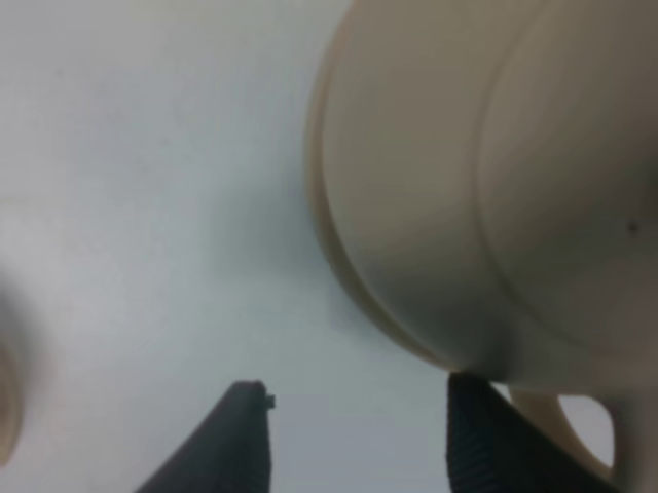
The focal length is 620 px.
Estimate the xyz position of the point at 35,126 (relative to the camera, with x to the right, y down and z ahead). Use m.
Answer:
(-0.073, -0.030, 0.156)

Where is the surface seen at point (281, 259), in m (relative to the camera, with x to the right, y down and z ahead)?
(-0.013, 0.003, 0.164)

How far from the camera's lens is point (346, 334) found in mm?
169

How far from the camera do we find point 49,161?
15.8cm

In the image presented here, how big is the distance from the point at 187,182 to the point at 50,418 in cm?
7.7

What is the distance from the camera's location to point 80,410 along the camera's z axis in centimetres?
17.4

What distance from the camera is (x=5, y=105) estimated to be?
0.509 feet

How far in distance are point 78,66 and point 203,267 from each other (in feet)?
0.188

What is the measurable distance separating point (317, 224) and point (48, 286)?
0.072 meters

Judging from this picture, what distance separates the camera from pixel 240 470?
9.3 cm

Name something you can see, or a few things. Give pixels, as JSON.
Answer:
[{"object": "brown teapot", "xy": [484, 175]}]

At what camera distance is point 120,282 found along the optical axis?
0.166m

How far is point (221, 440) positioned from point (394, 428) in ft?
0.299

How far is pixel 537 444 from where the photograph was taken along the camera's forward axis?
0.089 m

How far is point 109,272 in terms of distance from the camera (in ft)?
0.541
